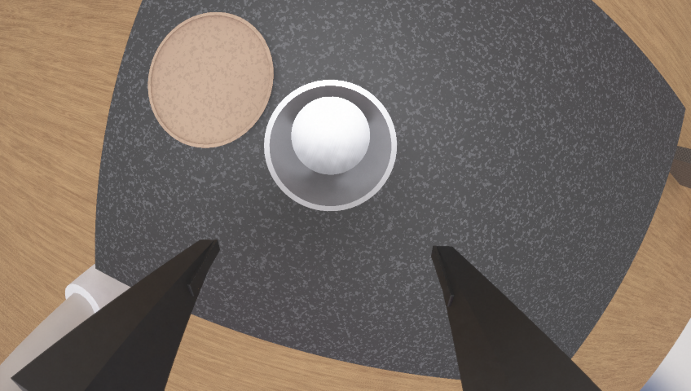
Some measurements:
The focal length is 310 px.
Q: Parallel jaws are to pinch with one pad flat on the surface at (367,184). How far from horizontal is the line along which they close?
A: Approximately 1 degree
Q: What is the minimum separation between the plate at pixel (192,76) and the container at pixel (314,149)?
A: Approximately 3 cm
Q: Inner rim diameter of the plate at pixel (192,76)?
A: Approximately 15 cm
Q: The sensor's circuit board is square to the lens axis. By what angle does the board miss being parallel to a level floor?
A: Approximately 16 degrees
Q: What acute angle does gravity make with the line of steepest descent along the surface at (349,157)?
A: Approximately 90 degrees
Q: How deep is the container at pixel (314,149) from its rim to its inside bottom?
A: Approximately 10 cm
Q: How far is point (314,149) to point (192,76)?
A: Approximately 17 cm
